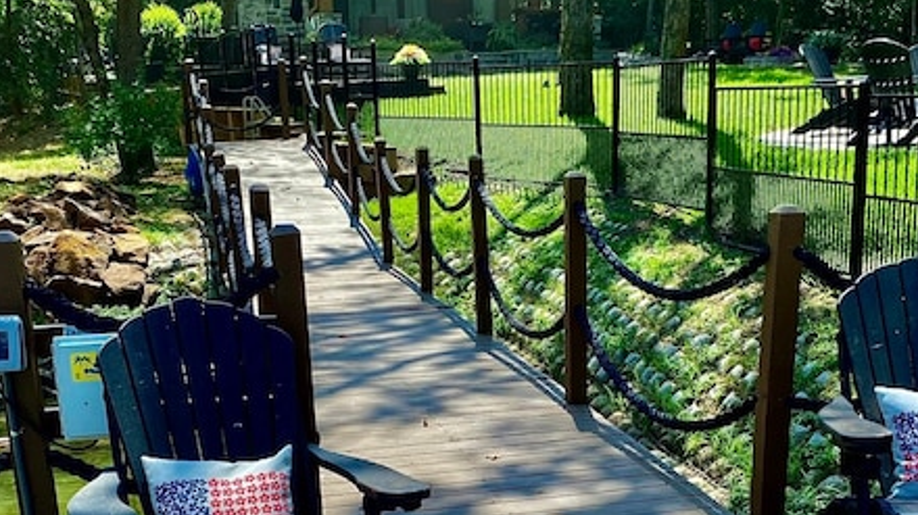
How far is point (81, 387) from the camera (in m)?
3.947
